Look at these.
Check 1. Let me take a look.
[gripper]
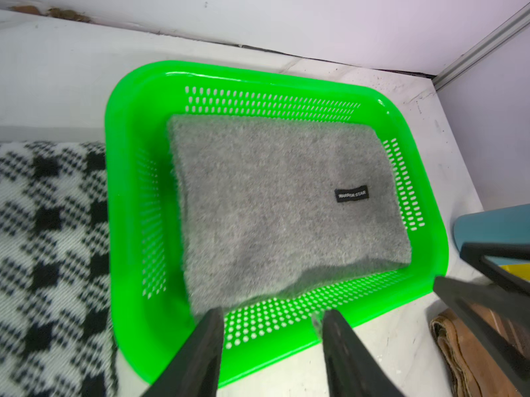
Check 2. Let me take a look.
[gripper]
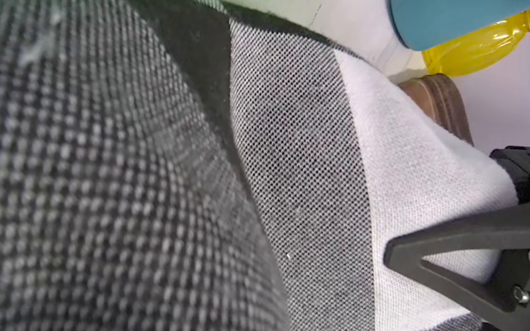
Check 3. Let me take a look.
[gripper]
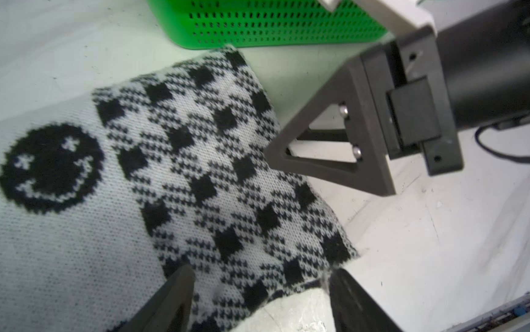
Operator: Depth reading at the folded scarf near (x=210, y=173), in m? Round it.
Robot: 0.17 meters.
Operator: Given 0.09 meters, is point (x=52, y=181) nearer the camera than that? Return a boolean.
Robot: False
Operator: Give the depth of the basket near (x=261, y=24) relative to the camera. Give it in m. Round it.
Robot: 0.22 meters.
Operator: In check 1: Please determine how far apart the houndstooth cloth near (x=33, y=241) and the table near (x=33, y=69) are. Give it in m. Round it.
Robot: 0.20 meters.
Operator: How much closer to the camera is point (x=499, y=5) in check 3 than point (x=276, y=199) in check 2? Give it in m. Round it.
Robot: 0.08 meters.
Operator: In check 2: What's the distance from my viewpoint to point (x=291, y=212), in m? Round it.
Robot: 0.17 meters.
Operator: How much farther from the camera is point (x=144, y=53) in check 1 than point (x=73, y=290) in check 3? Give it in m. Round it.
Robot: 0.18 meters.
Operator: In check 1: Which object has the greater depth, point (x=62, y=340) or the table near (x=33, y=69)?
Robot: The table near (x=33, y=69).
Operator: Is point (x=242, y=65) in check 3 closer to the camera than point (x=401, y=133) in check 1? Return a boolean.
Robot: True
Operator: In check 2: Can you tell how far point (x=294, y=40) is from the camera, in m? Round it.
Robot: 0.17 meters.
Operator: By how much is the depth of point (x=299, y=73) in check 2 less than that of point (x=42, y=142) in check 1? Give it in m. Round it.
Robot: 0.04 meters.
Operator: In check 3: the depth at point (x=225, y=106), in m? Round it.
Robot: 0.18 meters.
